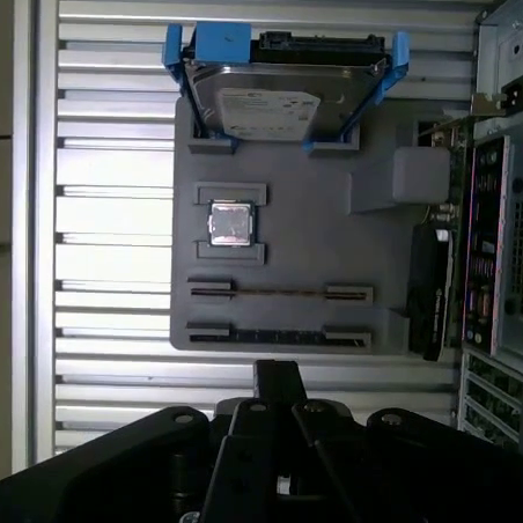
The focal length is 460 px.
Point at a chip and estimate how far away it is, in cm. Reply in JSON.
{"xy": [229, 223], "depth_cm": 35.7}
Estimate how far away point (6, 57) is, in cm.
116.1
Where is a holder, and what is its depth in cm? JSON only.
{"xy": [324, 234], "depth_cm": 36.8}
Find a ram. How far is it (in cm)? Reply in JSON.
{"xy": [278, 293], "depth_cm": 36.8}
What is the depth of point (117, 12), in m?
0.37
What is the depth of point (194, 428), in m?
0.11
